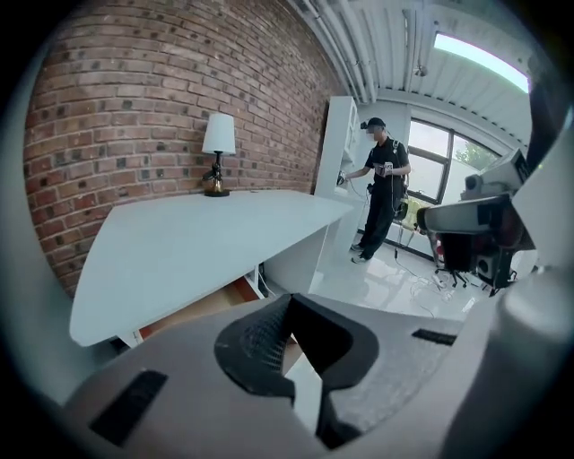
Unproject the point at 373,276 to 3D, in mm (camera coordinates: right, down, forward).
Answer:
(1016, 576, 1395)

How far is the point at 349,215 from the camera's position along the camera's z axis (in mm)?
1507

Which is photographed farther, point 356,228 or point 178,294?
point 356,228

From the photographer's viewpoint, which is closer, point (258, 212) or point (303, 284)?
point (258, 212)

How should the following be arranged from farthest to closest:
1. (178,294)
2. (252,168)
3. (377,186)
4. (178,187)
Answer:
1. (377,186)
2. (252,168)
3. (178,187)
4. (178,294)

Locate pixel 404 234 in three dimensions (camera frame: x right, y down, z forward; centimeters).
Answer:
(227.3, 12.9, 214.5)

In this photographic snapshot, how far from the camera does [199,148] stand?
0.56m

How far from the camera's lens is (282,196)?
86.1 cm

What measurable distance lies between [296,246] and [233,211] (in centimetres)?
55.7

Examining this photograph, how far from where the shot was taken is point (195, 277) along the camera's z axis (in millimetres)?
172

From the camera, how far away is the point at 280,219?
1.474 ft

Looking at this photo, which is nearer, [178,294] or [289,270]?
[178,294]

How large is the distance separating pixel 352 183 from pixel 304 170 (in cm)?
141.7

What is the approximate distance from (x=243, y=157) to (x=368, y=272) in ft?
5.67

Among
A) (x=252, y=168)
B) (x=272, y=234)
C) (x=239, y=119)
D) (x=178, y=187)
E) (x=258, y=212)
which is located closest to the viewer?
(x=272, y=234)

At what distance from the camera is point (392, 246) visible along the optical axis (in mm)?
2214

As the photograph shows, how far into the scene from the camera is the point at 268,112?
2.606 ft

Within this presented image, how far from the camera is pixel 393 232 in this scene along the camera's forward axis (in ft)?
7.45

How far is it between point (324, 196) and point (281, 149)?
0.83 metres

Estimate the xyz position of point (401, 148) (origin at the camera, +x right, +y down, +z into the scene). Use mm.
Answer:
(1196, -834, 1053)

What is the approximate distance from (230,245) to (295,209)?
0.39 meters

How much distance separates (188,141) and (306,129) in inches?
45.17

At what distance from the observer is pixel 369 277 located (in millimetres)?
1374
